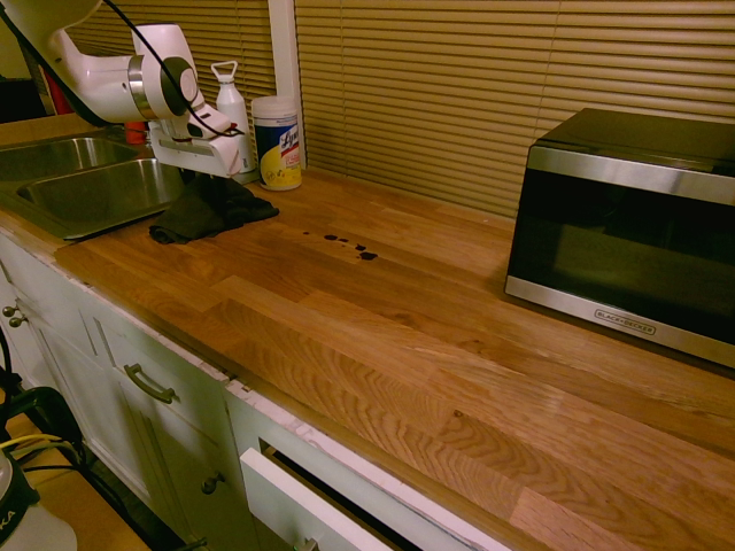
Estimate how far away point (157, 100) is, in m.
0.679
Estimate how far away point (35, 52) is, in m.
0.575
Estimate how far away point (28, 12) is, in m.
0.498
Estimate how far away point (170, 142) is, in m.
0.866
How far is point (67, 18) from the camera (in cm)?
50.6
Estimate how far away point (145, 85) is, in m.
0.667
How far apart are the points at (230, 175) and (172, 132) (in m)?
0.119
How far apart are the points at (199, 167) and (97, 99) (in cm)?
21.3
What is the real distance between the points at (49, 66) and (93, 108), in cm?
8.4
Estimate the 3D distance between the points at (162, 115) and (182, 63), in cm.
8.4
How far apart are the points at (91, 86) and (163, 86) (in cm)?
10.3
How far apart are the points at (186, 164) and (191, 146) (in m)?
0.048
